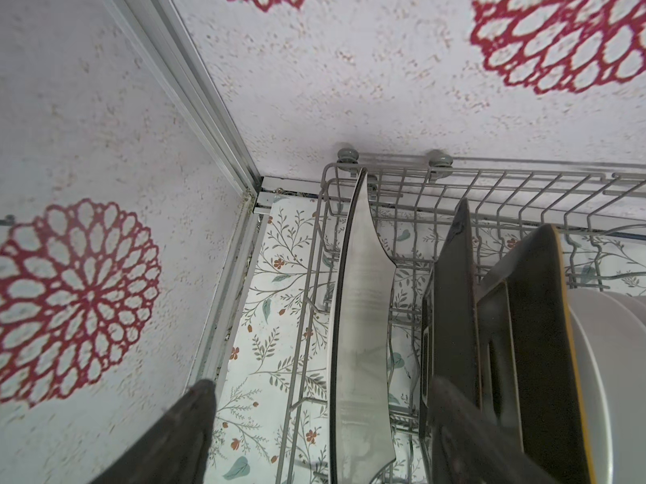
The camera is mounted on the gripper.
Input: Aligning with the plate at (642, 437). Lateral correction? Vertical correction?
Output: The end effector points straight at the plate at (642, 437) after shifting 20.7cm right and 9.8cm down.
